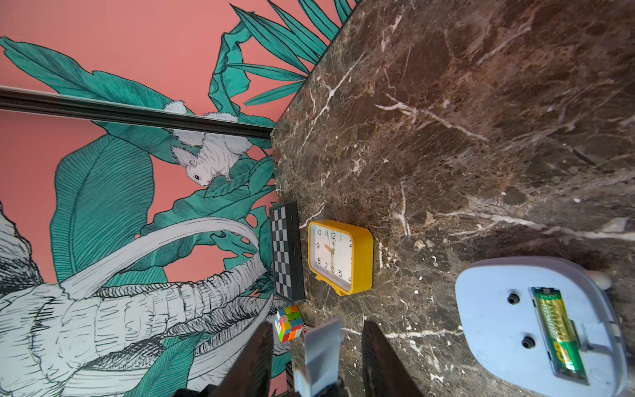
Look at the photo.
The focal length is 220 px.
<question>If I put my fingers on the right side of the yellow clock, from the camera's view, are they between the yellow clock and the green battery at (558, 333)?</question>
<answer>yes</answer>
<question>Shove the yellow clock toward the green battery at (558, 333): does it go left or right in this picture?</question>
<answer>right</answer>
